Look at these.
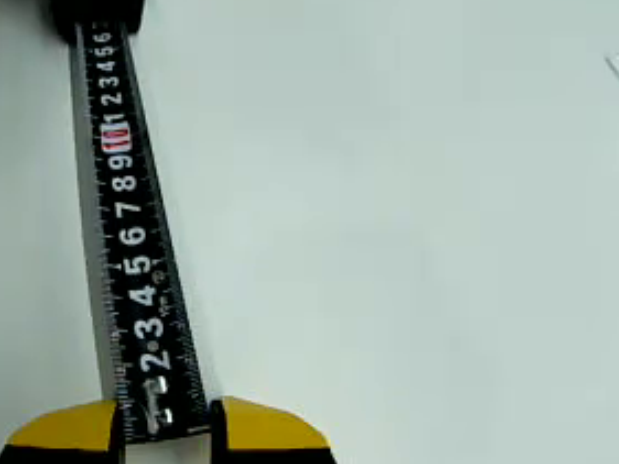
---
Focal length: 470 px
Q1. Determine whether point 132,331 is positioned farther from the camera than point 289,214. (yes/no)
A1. No

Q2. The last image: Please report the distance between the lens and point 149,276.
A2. 13.5 cm

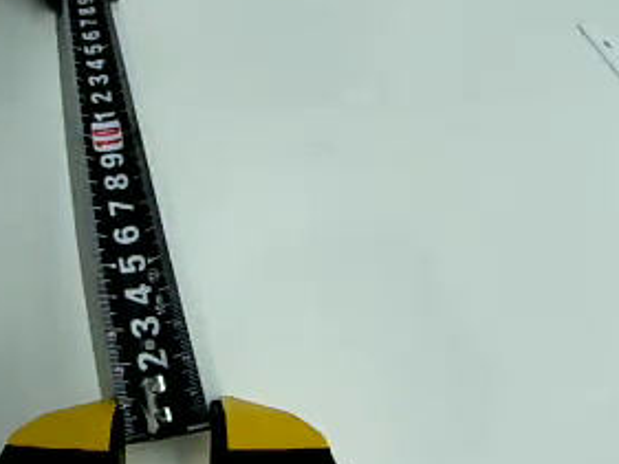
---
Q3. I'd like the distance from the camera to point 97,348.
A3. 13.1 cm

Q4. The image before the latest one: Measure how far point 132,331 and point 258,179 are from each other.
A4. 7.6 cm

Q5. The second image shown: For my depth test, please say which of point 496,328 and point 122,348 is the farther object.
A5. Point 496,328

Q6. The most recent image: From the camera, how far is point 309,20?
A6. 22.7 cm

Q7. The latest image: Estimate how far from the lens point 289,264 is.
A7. 16.4 cm

